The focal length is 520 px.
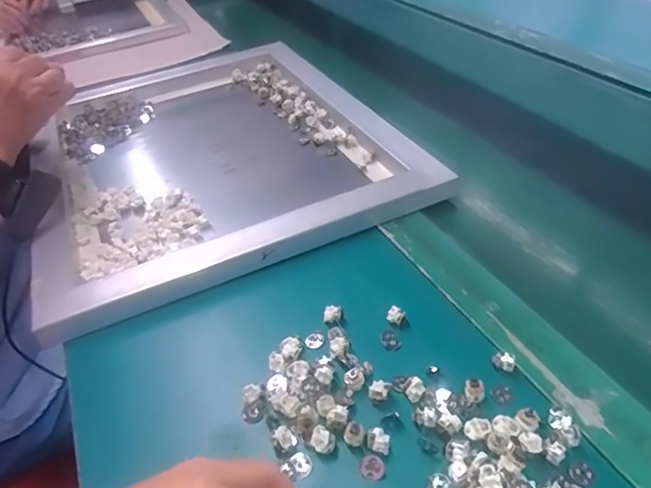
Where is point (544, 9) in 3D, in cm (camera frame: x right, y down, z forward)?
(61.7, -65.9, 146.5)

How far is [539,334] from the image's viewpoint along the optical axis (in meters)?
0.406

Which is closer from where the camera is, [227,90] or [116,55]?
[227,90]

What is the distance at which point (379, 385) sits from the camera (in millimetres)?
369

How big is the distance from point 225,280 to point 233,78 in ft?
1.577

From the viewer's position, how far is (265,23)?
153.8cm

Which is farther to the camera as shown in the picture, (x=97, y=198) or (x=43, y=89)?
(x=97, y=198)

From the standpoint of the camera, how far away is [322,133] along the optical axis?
0.672 m

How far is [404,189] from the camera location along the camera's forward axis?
0.522 meters

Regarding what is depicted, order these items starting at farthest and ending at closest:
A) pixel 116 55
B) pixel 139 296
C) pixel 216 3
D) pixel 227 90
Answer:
pixel 216 3
pixel 116 55
pixel 227 90
pixel 139 296

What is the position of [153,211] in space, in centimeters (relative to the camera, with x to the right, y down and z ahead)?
(-18.9, -3.6, 57.2)

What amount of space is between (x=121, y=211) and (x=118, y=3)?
952 mm

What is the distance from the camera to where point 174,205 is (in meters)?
0.575

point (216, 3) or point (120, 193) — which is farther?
point (216, 3)

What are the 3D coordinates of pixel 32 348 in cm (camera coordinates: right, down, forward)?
(-33.2, 11.8, 59.0)

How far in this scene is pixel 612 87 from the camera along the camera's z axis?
0.755 metres

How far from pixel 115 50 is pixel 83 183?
1.786 ft

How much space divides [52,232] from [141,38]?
0.672 m

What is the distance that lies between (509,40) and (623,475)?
0.752m

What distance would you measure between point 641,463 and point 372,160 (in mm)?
404

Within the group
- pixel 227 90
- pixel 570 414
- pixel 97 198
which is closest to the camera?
pixel 570 414

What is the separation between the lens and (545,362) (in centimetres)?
38.2

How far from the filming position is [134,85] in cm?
83.9
